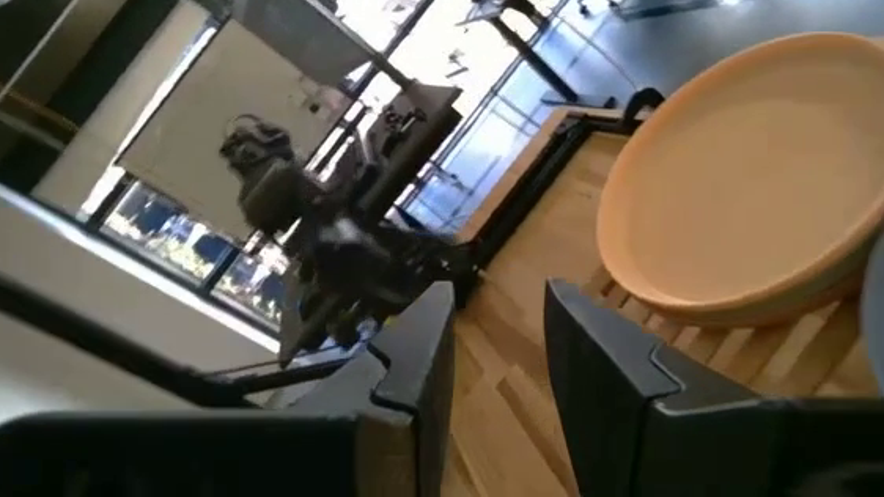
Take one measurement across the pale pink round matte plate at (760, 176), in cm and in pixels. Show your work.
True span ~ 18.2 cm
Edge pixels: (676, 315), (845, 34)
Apparent span = sqrt((845 - 676)**2 + (315 - 34)**2) = 328 px
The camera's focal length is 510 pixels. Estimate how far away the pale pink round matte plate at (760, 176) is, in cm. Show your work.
Depth = focal length * true span / apparent span = 510 * 18.2 / 328 = 28.3 cm
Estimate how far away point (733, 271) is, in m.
0.276
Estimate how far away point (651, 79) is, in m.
2.574
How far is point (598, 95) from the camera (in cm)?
290.7
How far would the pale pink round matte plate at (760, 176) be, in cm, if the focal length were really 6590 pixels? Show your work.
Depth = focal length * true span / apparent span = 6590 * 18.2 / 328 = 365.7 cm
